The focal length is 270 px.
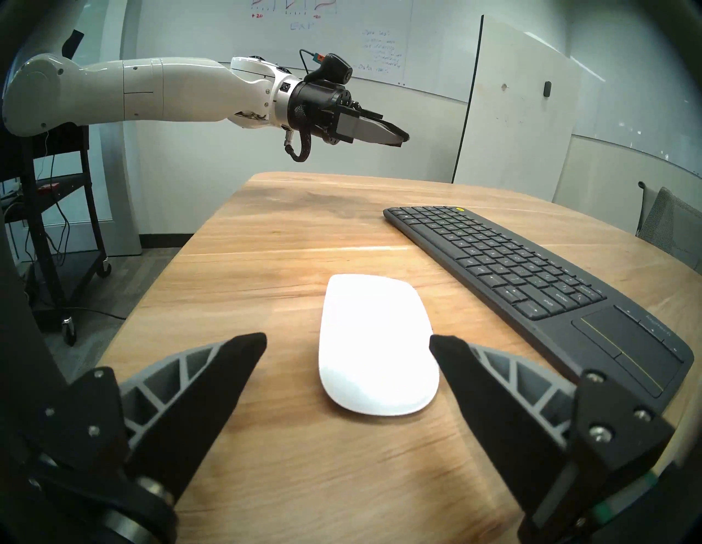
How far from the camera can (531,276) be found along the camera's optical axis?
0.213 metres

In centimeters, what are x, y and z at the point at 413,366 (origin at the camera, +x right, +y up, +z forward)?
(3.1, -4.9, 12.4)

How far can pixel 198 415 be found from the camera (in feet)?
0.222

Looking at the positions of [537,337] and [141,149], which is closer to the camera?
[537,337]

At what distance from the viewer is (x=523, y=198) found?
0.774 m

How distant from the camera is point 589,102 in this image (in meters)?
1.945

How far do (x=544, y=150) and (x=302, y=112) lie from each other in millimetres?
2590

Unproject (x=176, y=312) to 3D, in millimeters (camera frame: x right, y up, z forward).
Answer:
(-103, -29, 151)

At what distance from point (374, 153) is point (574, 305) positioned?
2043mm

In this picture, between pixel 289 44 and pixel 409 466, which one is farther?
pixel 289 44

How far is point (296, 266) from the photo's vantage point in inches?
8.71

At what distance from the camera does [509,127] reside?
1881 millimetres

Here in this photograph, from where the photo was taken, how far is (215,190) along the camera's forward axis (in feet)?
5.973

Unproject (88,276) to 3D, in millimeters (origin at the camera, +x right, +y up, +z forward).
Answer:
(-1312, -59, 1133)

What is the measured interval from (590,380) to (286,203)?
1.296ft

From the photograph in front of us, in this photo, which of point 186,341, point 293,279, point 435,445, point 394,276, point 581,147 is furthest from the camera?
point 581,147

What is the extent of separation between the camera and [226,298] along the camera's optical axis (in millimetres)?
170

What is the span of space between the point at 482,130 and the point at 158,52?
228.3cm

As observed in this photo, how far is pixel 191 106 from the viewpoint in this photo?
31.8 centimetres

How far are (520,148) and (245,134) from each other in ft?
6.954

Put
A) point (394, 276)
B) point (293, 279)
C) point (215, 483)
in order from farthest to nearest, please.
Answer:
point (394, 276) > point (293, 279) > point (215, 483)

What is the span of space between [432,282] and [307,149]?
25.5 centimetres

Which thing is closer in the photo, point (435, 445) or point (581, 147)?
point (435, 445)
